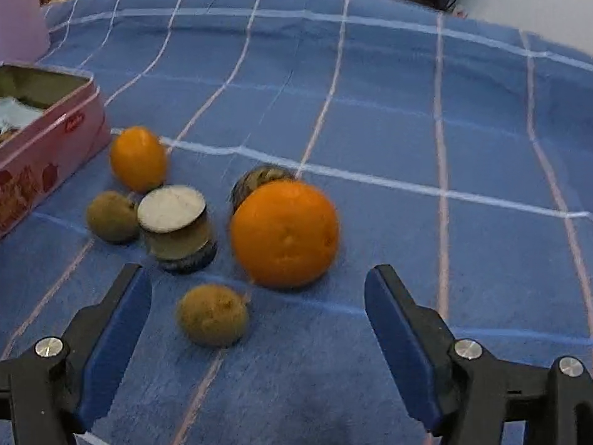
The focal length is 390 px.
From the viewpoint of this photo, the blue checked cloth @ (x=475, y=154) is 239 millimetres away.
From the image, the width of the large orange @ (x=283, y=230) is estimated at 45 millimetres.
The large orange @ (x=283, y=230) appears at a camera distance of 150 millimetres.
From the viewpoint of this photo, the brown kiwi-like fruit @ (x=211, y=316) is 137 millimetres away.
